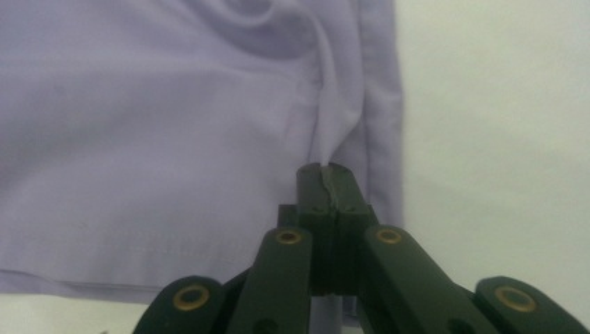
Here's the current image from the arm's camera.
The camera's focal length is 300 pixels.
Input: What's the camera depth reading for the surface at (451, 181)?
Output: About 5.2 inches
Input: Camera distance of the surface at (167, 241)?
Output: About 4.6 inches
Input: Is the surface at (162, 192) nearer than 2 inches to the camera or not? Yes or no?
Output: No
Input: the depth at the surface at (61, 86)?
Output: About 5.0 inches
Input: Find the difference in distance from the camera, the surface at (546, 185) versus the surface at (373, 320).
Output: About 2.3 inches
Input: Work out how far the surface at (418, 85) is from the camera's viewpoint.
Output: About 5.6 inches
